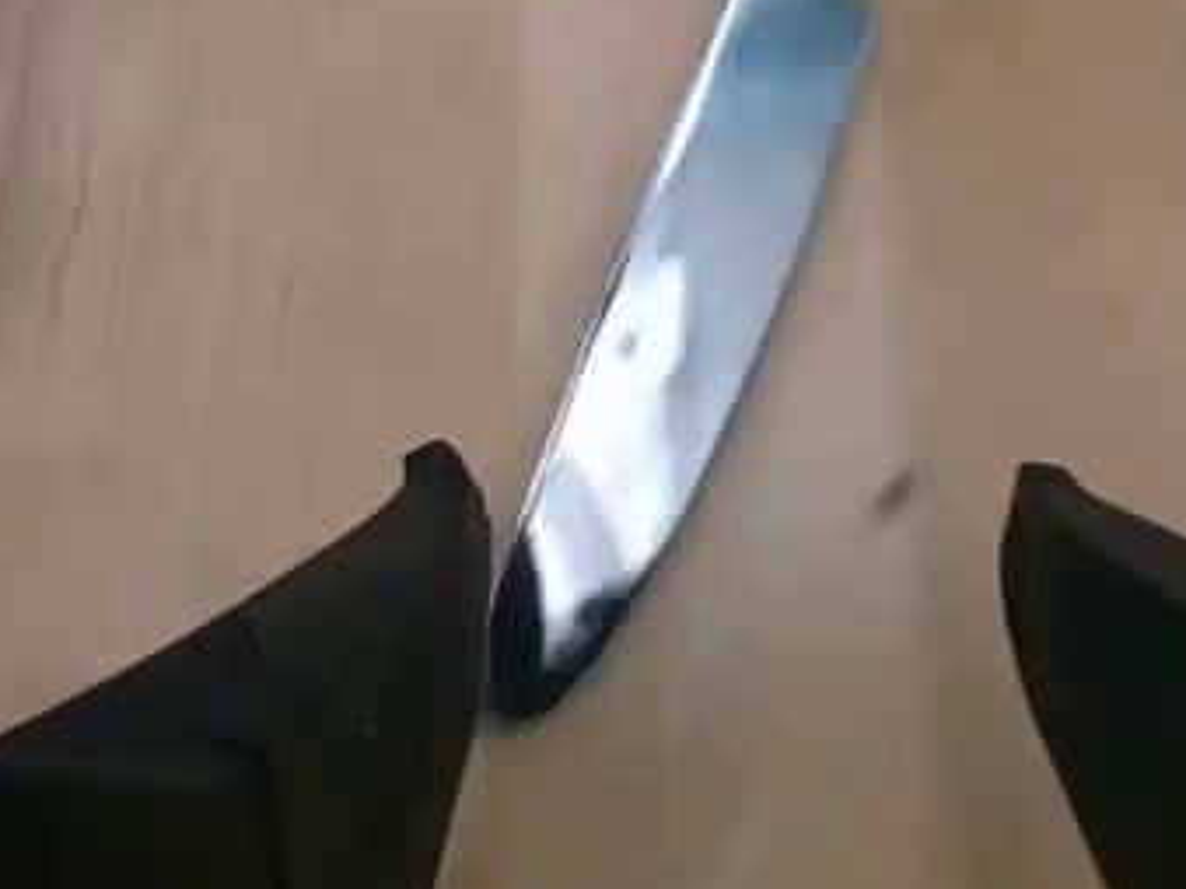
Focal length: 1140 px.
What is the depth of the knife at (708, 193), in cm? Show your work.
Physical span ≈ 2.2 cm
Edge pixels: (655, 172), (807, 234)
Span in the image = sqrt((807 - 655)^2 + (234 - 172)^2) = 164 px
Distance from the camera = focal length * physical span / span in the image = 1140 * 2.2 / 164 = 15.3 cm
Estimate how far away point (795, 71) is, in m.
0.157
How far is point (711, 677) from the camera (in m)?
0.131
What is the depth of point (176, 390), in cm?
14.0
